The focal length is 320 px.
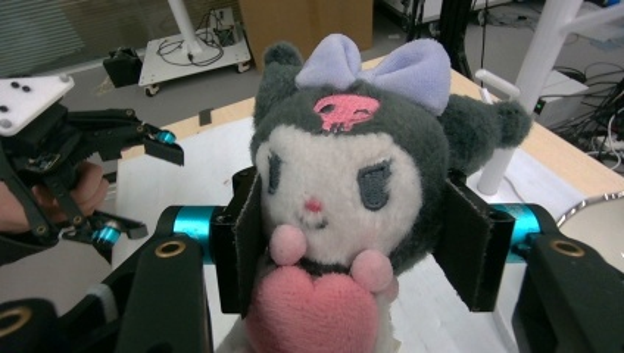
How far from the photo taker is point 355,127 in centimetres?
7.3

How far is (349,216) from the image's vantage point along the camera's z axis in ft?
0.24

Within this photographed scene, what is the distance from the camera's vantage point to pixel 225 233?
0.07 metres

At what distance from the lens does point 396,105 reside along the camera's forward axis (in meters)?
0.08

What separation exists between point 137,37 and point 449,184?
9.377 feet

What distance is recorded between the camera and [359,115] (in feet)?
0.25

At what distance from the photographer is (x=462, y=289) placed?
78 mm

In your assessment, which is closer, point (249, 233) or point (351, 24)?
point (249, 233)

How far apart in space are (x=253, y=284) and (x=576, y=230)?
272 mm

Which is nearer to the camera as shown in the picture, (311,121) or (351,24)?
(311,121)

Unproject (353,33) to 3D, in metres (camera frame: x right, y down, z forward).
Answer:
(0.257, -0.869, 1.938)

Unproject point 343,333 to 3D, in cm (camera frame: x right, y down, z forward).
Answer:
(0.7, 3.4, 6.8)

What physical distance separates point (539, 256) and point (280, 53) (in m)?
0.09

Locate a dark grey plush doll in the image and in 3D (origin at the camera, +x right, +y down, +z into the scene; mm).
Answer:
[346,169], at (8, -1, 71)

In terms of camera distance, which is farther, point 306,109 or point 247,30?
point 247,30

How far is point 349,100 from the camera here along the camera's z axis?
0.08 metres

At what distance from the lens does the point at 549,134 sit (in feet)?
1.41

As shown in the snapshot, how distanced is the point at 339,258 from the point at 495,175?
0.31 m
